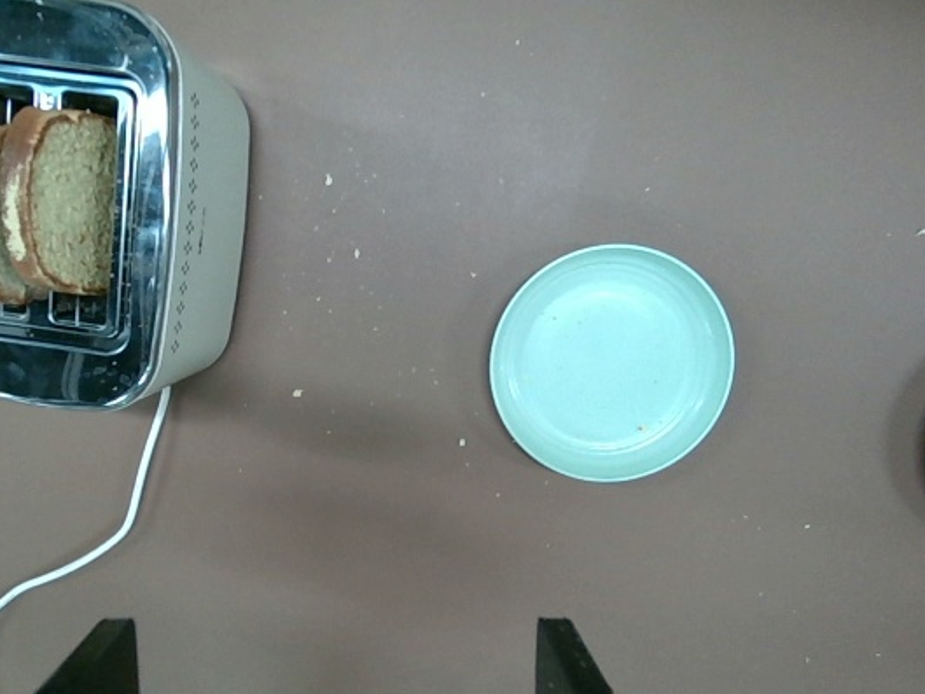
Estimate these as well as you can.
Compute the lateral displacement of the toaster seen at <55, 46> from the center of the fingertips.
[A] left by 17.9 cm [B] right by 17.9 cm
A

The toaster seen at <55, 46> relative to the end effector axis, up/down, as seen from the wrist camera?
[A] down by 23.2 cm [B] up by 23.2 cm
B

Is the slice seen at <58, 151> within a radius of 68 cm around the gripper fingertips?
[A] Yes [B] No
A

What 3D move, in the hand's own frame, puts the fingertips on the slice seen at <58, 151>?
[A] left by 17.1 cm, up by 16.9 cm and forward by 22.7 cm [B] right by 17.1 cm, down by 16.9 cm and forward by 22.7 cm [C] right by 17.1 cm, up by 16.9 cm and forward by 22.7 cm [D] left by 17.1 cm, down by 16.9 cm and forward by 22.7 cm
A

